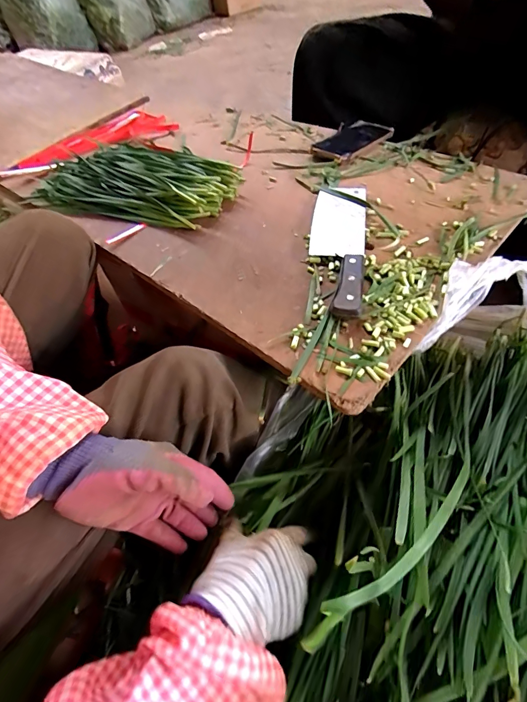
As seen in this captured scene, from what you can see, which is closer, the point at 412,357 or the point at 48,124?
the point at 412,357

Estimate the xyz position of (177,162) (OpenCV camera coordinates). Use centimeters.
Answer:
(-14.0, -30.8, 60.5)

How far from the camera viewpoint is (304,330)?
38.8 centimetres

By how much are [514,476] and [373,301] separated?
21.3cm

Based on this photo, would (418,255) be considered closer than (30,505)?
No

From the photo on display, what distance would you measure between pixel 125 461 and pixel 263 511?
0.175m

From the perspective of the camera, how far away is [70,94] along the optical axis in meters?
0.923

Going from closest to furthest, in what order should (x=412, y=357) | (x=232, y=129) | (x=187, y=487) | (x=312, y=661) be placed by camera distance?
(x=187, y=487) < (x=312, y=661) < (x=412, y=357) < (x=232, y=129)

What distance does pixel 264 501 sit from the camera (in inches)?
15.11

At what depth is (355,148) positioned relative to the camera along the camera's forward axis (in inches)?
25.02

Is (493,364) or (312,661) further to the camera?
(493,364)

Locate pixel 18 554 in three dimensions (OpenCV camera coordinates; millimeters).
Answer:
(-198, 165, 296)

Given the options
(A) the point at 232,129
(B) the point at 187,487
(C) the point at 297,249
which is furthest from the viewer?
(A) the point at 232,129

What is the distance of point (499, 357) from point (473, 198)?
248 mm

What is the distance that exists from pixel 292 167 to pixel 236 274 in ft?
0.941

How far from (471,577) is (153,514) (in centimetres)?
27.1

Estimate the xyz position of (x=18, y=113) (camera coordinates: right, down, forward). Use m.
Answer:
(-0.568, -0.551, 0.863)

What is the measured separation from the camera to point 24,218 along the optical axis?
1.559ft

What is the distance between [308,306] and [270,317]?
4.5 centimetres

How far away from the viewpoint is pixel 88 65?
3.649 ft

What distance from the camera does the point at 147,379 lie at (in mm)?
367

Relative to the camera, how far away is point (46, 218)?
1.615ft

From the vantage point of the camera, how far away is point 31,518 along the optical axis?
1.006 feet
